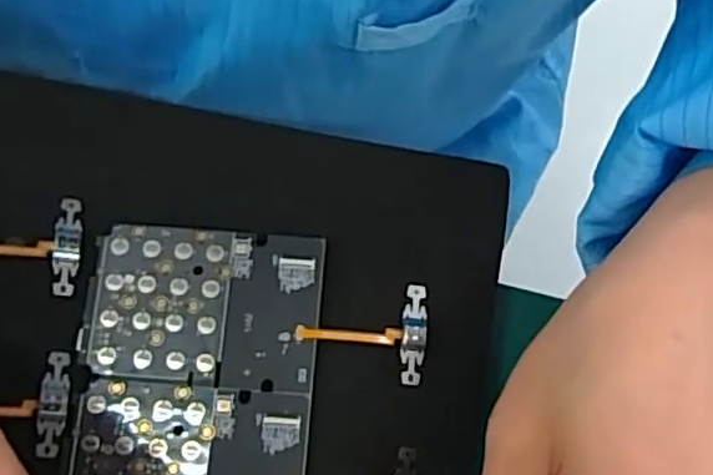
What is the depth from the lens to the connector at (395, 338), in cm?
26.4
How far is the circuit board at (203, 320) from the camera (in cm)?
26.3
